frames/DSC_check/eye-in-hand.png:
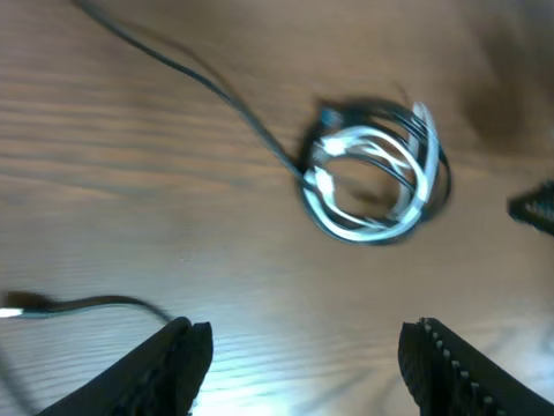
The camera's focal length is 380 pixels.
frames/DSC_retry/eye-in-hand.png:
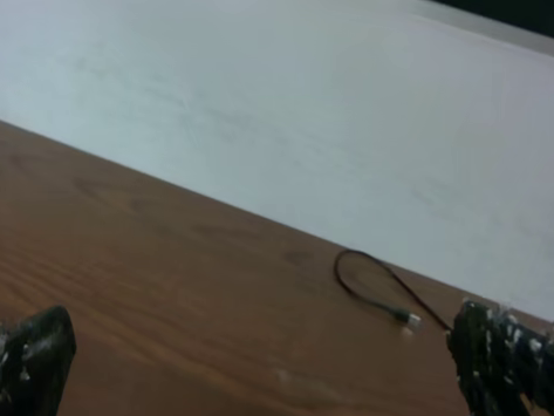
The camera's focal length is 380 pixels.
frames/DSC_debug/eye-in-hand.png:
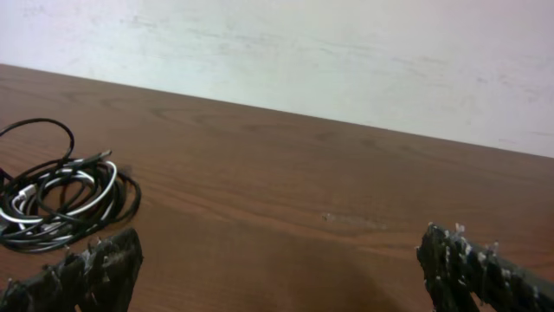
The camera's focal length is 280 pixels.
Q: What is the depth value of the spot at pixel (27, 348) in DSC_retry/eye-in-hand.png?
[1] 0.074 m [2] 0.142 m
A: [1] 0.074 m
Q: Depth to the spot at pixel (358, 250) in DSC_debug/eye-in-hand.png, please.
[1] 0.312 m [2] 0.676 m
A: [1] 0.312 m
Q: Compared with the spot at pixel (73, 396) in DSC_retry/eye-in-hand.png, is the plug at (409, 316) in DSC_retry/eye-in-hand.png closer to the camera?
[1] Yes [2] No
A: [2] No
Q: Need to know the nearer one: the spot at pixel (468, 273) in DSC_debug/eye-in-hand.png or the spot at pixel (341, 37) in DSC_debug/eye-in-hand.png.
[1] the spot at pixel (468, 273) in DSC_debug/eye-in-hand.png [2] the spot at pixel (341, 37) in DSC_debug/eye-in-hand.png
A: [1] the spot at pixel (468, 273) in DSC_debug/eye-in-hand.png
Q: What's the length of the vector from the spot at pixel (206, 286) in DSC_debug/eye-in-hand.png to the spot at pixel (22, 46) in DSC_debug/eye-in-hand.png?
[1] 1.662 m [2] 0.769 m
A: [2] 0.769 m
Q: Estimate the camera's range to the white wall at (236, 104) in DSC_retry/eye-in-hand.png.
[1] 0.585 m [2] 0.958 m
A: [1] 0.585 m
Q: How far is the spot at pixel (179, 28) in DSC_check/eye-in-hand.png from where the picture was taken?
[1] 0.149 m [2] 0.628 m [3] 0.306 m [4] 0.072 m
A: [3] 0.306 m
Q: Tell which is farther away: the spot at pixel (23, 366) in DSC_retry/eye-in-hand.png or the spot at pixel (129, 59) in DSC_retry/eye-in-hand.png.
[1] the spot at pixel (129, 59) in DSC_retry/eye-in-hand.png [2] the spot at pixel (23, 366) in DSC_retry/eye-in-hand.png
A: [1] the spot at pixel (129, 59) in DSC_retry/eye-in-hand.png
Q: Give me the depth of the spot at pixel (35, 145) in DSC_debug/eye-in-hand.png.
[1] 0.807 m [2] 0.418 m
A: [2] 0.418 m
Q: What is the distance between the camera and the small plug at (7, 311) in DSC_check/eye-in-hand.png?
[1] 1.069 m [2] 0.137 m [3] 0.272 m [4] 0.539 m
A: [3] 0.272 m
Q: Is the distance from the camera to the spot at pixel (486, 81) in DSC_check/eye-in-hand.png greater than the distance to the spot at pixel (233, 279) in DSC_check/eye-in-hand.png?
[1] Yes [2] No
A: [1] Yes
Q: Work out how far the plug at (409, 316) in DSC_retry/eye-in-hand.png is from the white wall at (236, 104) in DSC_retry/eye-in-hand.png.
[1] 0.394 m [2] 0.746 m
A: [1] 0.394 m
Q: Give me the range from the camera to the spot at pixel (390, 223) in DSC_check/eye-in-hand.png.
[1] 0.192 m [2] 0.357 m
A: [2] 0.357 m
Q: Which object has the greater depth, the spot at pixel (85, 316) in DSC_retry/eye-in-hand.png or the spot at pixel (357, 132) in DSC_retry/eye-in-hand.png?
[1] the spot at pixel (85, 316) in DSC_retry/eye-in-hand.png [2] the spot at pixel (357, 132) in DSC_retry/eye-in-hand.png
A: [2] the spot at pixel (357, 132) in DSC_retry/eye-in-hand.png
